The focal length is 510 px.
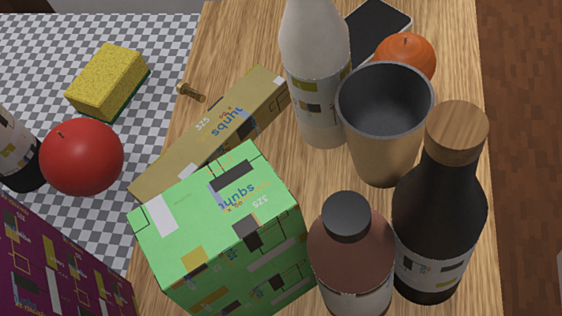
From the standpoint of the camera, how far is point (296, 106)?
1.590 feet

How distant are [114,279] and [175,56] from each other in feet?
0.987

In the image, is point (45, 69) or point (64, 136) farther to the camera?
point (45, 69)

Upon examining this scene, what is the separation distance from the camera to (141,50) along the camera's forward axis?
0.650 m

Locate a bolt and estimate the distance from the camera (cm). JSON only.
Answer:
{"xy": [190, 92], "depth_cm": 58.4}

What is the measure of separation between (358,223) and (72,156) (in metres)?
0.312

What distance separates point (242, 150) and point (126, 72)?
0.298 m

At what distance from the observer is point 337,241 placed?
1.026 ft

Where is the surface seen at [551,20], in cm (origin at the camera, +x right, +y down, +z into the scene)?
(80.8, -41.3, 152.0)

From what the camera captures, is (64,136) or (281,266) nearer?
(281,266)

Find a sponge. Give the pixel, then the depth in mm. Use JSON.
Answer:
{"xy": [107, 83], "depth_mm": 577}

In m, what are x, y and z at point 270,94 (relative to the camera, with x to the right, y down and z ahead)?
(-0.011, -0.066, 0.527)

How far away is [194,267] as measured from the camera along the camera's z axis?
310 mm

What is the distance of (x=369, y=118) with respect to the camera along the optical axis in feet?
1.608

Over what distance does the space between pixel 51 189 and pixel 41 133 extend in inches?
3.35

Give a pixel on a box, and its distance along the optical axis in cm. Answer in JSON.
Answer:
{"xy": [217, 131], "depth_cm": 51.3}

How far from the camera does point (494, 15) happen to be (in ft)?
5.135

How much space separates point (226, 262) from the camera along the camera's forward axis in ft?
1.067

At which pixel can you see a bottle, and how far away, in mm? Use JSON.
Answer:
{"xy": [440, 205], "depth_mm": 296}

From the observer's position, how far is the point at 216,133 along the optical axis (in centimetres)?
51.3
